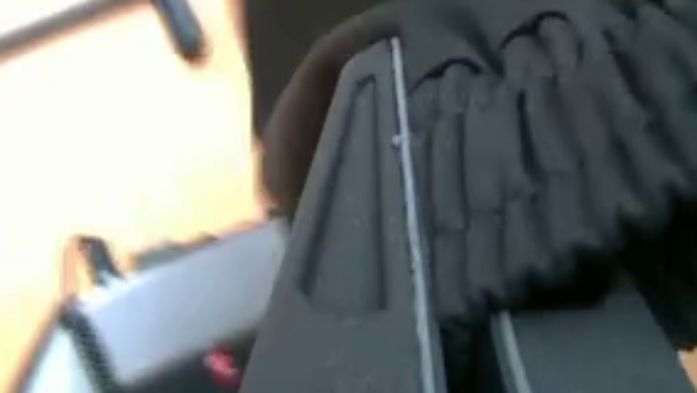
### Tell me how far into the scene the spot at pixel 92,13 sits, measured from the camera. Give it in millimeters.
1027 mm

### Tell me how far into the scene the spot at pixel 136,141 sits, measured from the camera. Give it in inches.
41.2 in

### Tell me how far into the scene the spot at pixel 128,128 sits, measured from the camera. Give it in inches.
41.1 in

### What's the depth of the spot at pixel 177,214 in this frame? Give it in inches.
41.9 in

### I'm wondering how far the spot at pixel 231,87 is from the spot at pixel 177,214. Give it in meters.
0.190 m

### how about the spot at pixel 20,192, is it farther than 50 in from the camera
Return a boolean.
false

